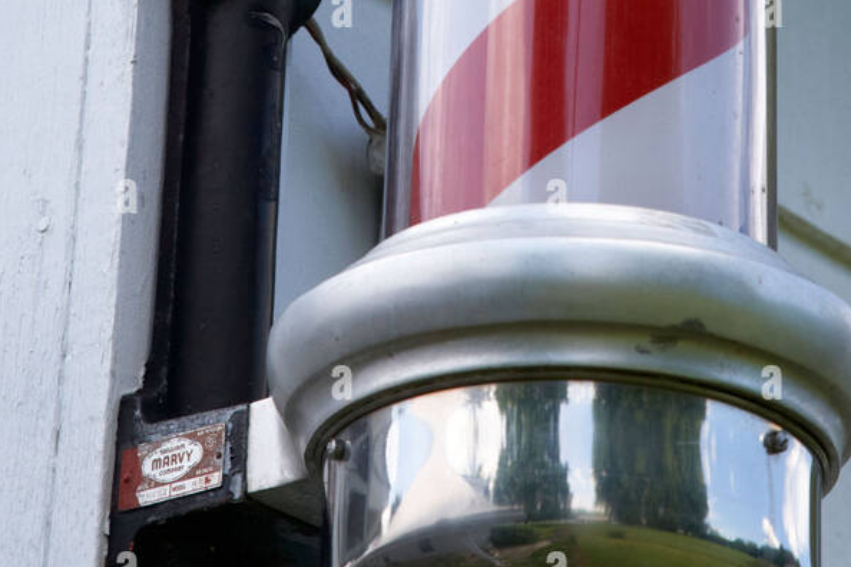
(1) Could you tell me how far apart the black metal mounting bracket seen at (234, 23) and the chrome base housing seen at (575, 457) really are?
[1] 65 cm [2] 41 cm
Solution: 2
(2) Which one is more in the foreground, the chrome base housing seen at (575, 457) or the black metal mounting bracket?
[1] the black metal mounting bracket [2] the chrome base housing
Solution: 2
